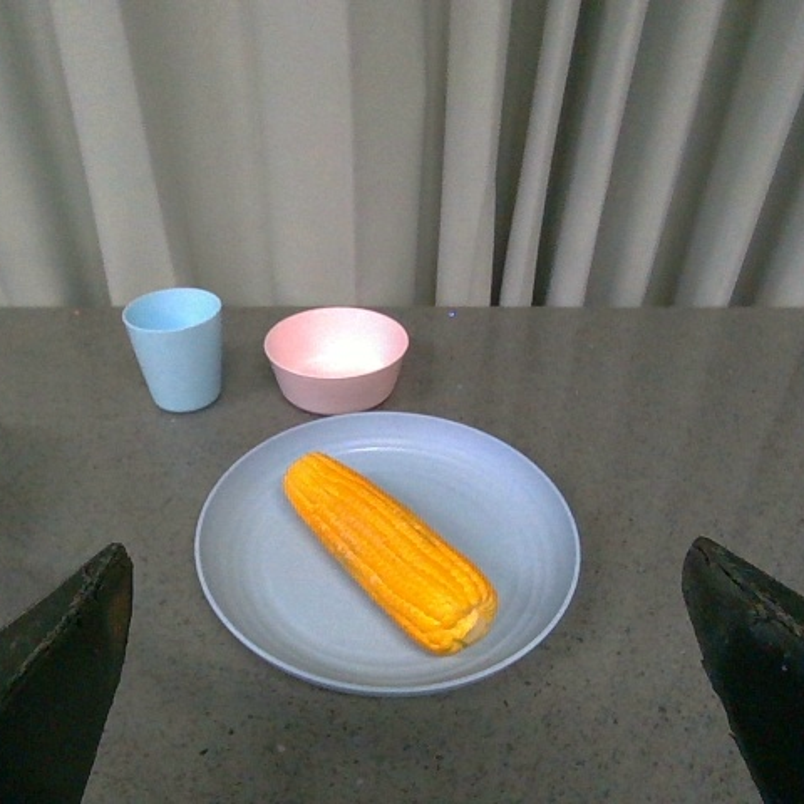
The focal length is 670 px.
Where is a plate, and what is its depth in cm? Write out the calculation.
Location: (273, 585)
Endpoints: (195, 553), (578, 553)
Apparent size = 578 - 195 = 383 px
Physical size ≈ 21.6 cm
Distance = focal length * physical size / apparent size = 670 * 21.6 / 383 = 37.8 cm
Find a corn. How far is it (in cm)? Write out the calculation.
Location: (419, 578)
Endpoints: (357, 580), (419, 518)
Apparent size = sqrt((419 - 357)^2 + (580 - 518)^2) = 88 px
Physical size ≈ 4.8 cm
Distance = focal length * physical size / apparent size = 670 * 4.8 / 88 = 36.5 cm
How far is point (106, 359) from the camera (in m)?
0.619
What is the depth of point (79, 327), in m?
0.672
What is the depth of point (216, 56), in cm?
58.8
